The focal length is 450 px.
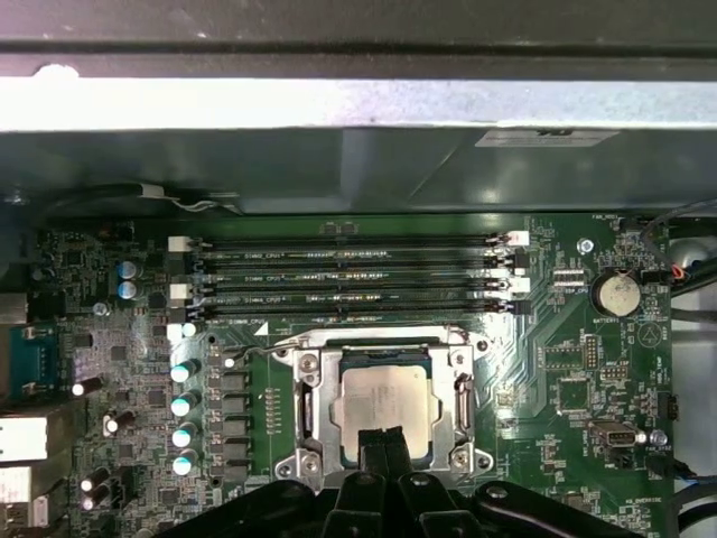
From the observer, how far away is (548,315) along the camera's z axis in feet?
0.699

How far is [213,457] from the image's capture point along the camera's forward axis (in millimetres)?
204

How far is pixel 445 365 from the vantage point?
204 mm

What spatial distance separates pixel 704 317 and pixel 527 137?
20.5 centimetres

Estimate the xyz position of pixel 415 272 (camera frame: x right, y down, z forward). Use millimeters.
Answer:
(27, 0, 208)

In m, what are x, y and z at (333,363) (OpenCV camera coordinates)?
(-0.010, 0.040, 0.200)

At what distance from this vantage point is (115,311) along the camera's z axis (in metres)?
0.203

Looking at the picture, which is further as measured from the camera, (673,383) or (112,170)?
(673,383)

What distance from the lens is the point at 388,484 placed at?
0.113 m

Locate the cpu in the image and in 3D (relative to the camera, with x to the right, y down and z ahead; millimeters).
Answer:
(387, 407), at (14, 60, 200)

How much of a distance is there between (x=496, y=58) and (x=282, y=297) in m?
0.160

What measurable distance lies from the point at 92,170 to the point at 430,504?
0.131 meters

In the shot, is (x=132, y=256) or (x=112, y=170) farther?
(x=132, y=256)

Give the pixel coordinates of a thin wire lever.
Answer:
[255,351]

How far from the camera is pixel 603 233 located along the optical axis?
0.215m

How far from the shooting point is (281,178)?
14.5cm

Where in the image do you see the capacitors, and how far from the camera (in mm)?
[182,405], 195 mm

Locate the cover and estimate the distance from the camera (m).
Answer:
(459, 397), 0.205 m

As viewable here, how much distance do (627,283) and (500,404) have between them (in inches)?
3.29

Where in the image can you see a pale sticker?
[546, 137]

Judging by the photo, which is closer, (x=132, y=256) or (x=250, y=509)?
(x=250, y=509)

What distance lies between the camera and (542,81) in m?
0.061
